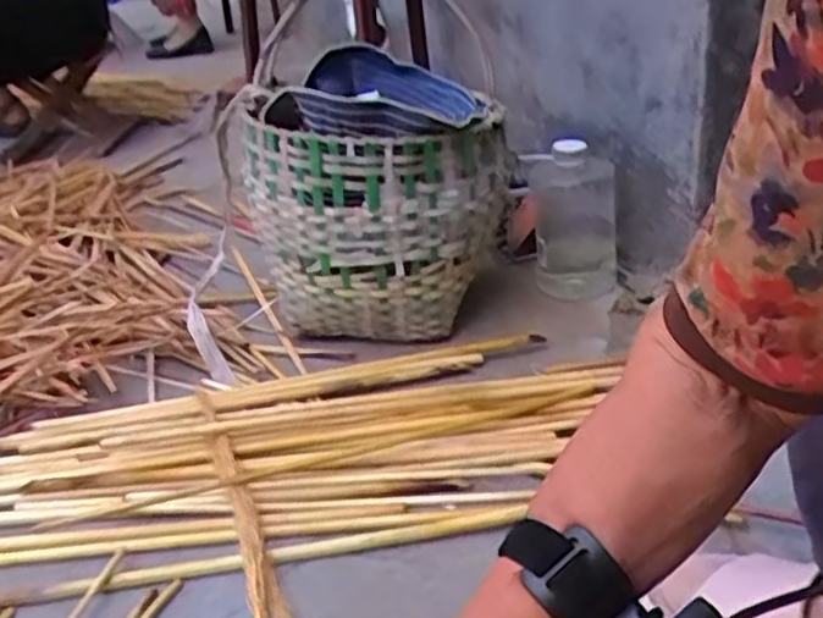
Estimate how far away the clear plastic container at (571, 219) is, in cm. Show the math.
Edges: (570, 138), (575, 300)
Physical size: about 19.8 cm
Apparent size = sqrt((575 - 570)^2 + (300 - 138)^2) = 162 px
Focal length: about 820 px
Distance from the camera = focal length * physical size / apparent size = 820 * 19.8 / 162 = 100.2 cm
